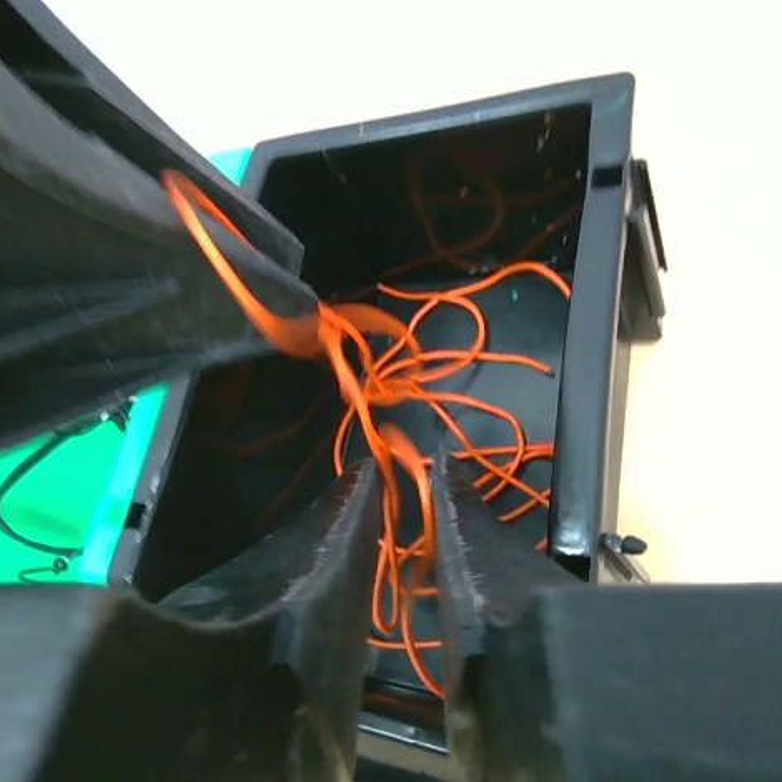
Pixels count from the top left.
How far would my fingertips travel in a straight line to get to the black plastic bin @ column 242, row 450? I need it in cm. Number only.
6.8
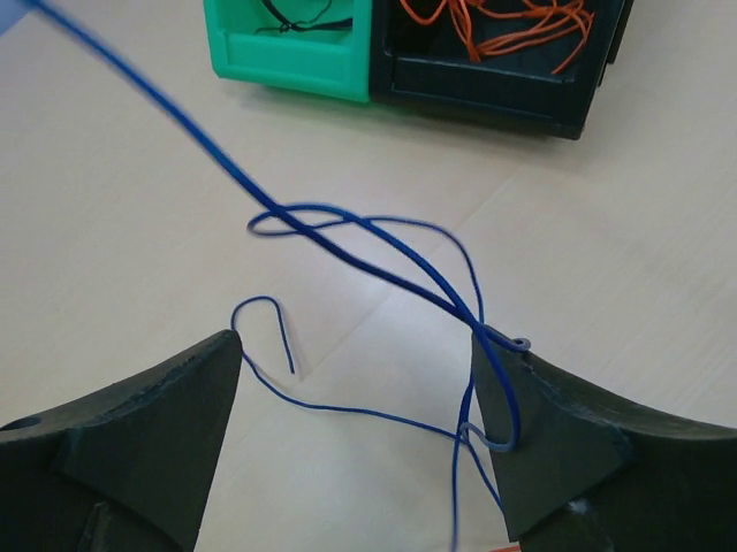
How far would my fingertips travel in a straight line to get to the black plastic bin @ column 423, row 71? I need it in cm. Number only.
16.7
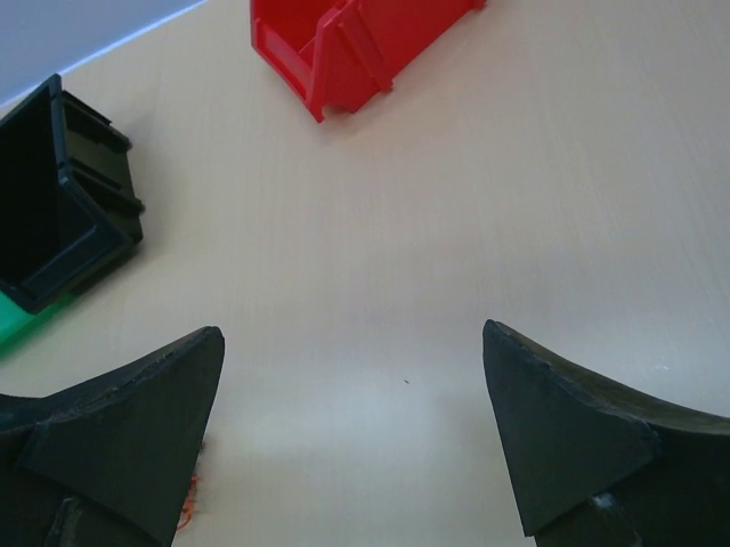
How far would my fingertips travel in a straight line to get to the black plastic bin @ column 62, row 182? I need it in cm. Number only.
31.1
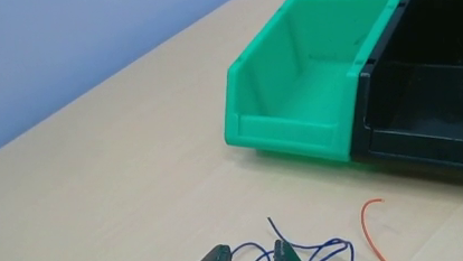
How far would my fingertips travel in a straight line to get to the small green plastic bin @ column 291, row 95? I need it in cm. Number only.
34.6
